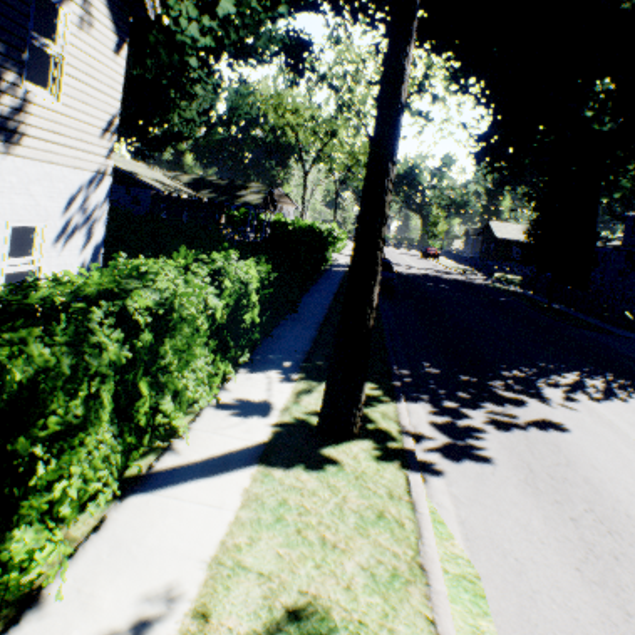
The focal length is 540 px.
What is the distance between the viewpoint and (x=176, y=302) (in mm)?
6401

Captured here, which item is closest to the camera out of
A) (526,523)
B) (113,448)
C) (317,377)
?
(113,448)

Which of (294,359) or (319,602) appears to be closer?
(319,602)

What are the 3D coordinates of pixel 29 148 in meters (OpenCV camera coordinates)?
(-4.47, -2.64, 7.87)

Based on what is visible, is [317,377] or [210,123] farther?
[210,123]

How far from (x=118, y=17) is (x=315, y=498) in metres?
9.24

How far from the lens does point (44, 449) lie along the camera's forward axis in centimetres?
424

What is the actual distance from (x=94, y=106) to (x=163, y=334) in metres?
4.43

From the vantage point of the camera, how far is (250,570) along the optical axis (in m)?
4.98

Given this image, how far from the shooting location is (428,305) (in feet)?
84.4

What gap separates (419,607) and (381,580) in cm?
40

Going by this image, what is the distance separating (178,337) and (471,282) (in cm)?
4069

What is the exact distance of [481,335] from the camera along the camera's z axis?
64.5 ft

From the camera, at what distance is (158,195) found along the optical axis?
37.3m

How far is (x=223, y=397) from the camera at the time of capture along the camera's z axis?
905cm

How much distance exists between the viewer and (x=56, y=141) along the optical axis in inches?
335

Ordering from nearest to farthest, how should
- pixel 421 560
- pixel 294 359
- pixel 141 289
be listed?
1. pixel 421 560
2. pixel 141 289
3. pixel 294 359

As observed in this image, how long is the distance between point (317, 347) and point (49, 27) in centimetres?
918

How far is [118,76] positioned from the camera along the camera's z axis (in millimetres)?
10028

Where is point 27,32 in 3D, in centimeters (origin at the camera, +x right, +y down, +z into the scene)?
(-425, -417, 724)

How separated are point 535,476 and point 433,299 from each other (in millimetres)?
20916

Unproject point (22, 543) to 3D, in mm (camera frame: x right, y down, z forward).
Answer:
(-2131, 1601, 3968)

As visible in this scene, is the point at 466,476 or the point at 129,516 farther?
the point at 466,476
